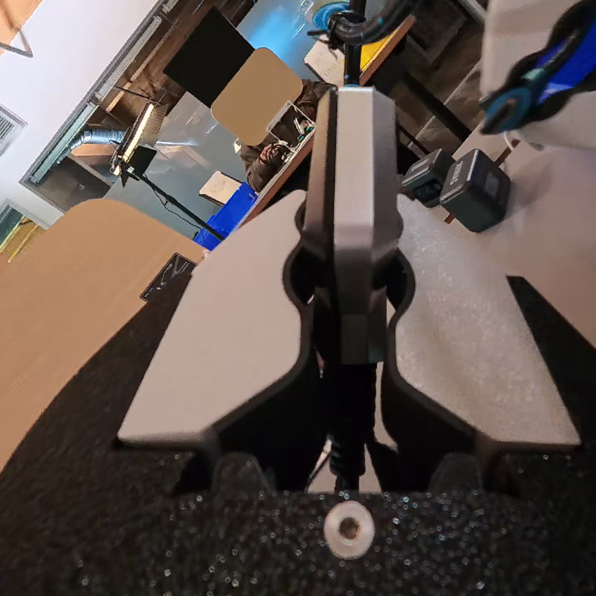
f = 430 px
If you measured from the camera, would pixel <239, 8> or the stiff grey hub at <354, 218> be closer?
The stiff grey hub at <354, 218>
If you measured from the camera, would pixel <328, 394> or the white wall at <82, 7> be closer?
Pixel <328, 394>
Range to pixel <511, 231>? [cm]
40.2 cm
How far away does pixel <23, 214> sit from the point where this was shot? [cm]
388.9 cm
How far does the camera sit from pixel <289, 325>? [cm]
8.4 cm
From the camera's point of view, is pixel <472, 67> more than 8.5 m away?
No
